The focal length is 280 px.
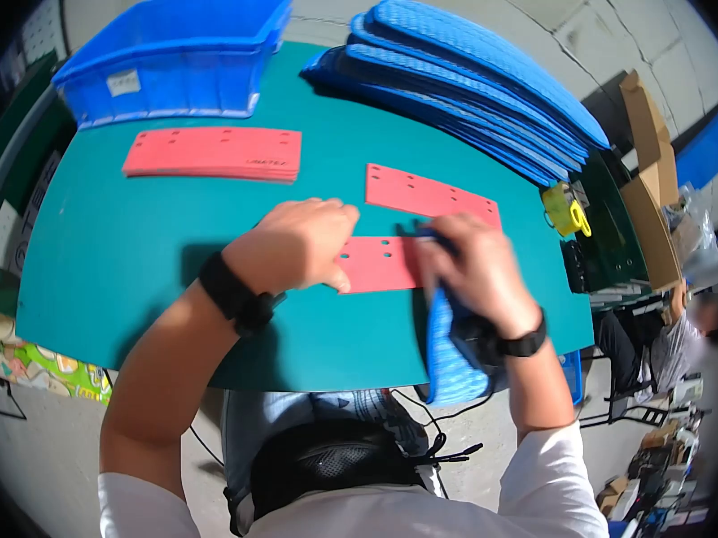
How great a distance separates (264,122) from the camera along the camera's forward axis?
0.323 metres

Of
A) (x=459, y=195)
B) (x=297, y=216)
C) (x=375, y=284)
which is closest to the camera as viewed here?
(x=297, y=216)

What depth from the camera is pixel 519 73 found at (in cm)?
26.8

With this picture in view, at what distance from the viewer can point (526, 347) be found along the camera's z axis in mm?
216

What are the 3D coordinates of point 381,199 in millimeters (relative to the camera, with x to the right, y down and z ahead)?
(28, -85, 330)

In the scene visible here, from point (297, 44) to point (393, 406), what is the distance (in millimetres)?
718

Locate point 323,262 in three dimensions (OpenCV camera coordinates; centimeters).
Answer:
(-2.7, -0.5, 20.8)

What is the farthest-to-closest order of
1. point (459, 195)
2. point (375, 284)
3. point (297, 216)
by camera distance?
point (459, 195) > point (375, 284) > point (297, 216)

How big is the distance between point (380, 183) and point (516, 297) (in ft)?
0.695

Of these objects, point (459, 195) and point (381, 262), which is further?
point (459, 195)

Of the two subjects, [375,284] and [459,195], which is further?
[459,195]

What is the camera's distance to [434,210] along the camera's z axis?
35.3 cm

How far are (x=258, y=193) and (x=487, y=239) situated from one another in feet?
0.798

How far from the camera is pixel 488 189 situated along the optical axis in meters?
0.442

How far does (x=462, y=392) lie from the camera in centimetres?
29.1

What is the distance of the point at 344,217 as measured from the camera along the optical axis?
0.750ft

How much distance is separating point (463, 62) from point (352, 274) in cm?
31.9

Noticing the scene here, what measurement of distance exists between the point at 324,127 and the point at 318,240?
0.766ft

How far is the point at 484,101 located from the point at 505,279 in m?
0.295

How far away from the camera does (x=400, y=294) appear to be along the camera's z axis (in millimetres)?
298

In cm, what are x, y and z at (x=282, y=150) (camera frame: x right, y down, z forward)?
(-8.7, -13.6, 28.7)

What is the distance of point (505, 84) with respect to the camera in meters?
0.296

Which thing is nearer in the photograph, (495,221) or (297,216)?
(297,216)
